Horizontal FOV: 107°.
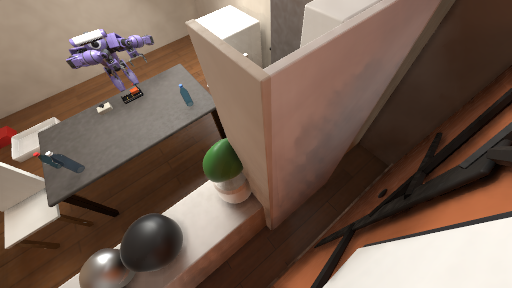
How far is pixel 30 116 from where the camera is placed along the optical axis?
3273 mm

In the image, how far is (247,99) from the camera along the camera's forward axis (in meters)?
0.48

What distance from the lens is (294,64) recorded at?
15.92 inches

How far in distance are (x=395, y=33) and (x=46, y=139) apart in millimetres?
2948

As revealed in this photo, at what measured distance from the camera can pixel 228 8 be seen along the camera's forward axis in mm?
2805

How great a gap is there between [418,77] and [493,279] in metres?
1.96

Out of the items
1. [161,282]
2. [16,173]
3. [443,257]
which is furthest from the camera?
[16,173]

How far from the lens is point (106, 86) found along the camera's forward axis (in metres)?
3.55

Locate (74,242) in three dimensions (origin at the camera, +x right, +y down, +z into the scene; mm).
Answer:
(-2000, 1086, 2113)

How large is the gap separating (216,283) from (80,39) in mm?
2775

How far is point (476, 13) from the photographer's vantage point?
1116 mm

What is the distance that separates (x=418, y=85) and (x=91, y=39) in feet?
10.22

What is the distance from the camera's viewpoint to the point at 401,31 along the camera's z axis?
0.66 meters

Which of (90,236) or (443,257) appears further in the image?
(90,236)

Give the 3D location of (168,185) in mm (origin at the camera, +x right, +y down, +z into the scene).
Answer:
(-1090, 517, 2389)

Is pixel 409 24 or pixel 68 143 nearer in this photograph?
pixel 409 24

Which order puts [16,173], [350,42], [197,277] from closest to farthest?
[350,42] → [197,277] → [16,173]

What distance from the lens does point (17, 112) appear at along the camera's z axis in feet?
11.01

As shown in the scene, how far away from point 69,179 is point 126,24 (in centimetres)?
319.1

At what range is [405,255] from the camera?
6.88 inches

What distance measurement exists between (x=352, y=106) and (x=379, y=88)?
23.4cm

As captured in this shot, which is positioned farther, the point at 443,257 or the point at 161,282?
the point at 161,282

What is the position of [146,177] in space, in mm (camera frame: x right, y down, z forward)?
(-1412, 432, 2473)
